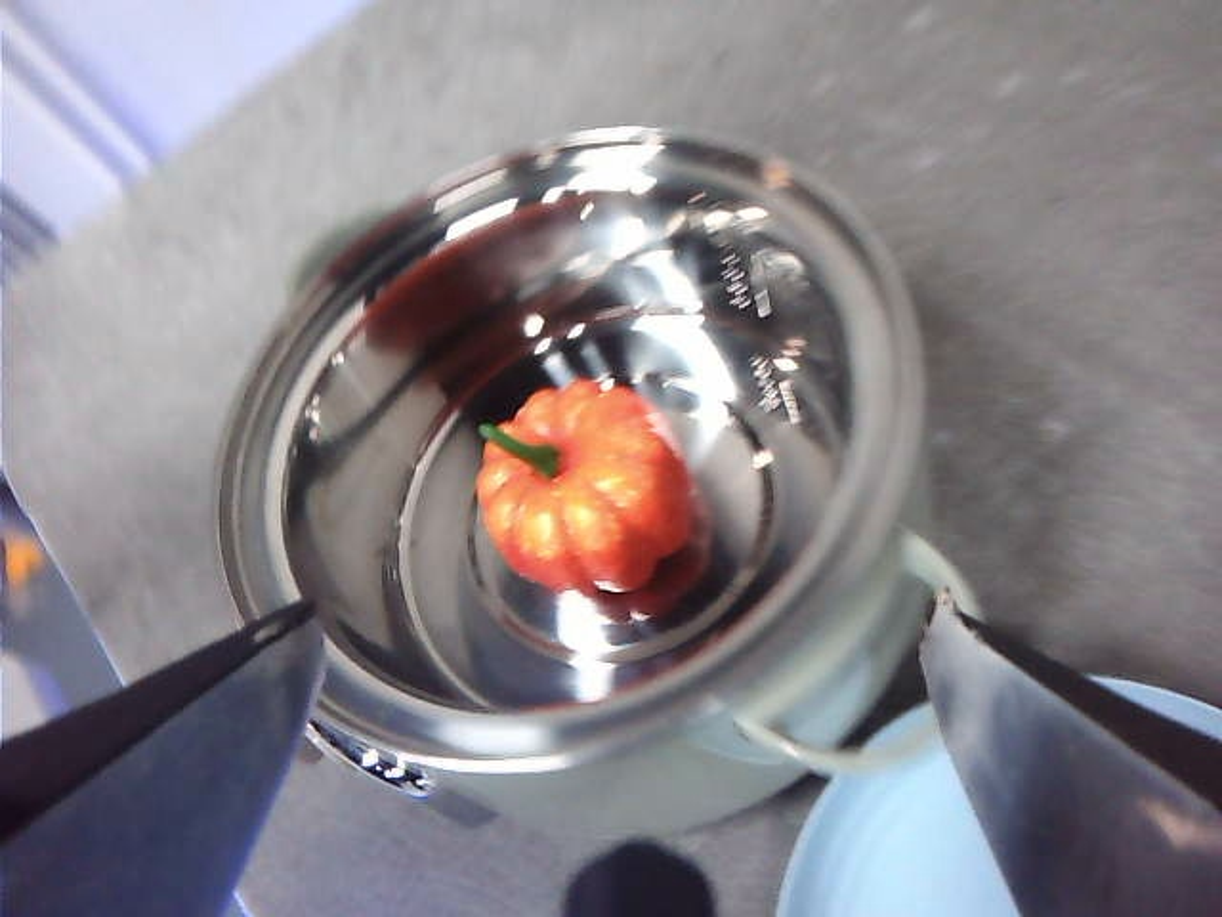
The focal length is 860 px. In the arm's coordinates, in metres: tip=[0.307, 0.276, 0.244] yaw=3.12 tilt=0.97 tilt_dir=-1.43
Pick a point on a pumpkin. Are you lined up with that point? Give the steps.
Pumpkin: pixel (587, 488)
Where the gripper would land if it went straight down: (760, 860)
Gap right in the image ≈ -0.041 m
Gap up in the image ≈ 0.100 m
Image right, in the arm's axes = (cos(yaw), sin(yaw)) = (cos(3.12), sin(3.12)) = (-1.000, 0.022)
Image up, in the arm's axes = (-sin(yaw), cos(yaw)) = (-0.022, -1.000)
Move = gap right × image right + gap up × image up = -0.041 × (-1.000, 0.022) + 0.100 × (-0.022, -1.000) = (0.039, -0.101) m
Goal = tip + move = (0.307, 0.276) + (0.039, -0.101) = (0.346, 0.175) m
Length of the move = √(0.039² + (-0.101)²) = 0.108 m
Lined up (within 0.02 m)? 0.108 ≥ 0.02, so no
